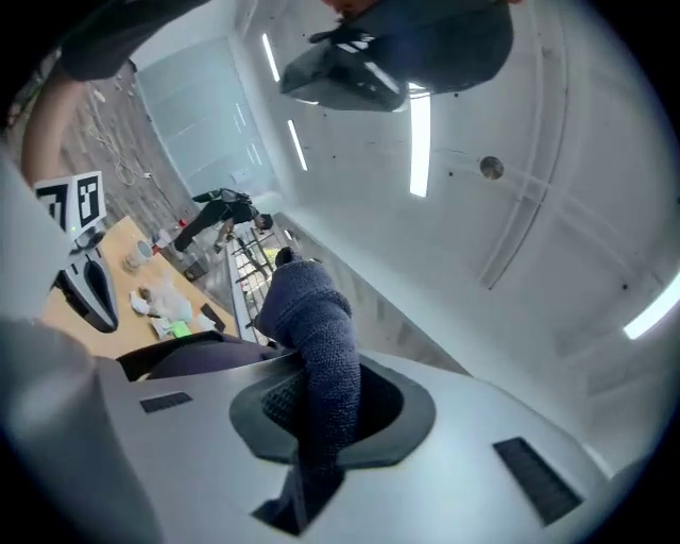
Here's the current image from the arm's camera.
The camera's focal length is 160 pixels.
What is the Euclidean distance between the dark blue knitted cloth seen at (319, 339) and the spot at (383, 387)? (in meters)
0.037 m
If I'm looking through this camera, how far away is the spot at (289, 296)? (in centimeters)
8.1 cm
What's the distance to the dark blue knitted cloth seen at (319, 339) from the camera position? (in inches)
2.8 in
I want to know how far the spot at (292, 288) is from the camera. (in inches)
3.3 in
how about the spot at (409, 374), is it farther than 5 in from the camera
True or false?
false
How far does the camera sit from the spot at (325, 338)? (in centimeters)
7.1 cm
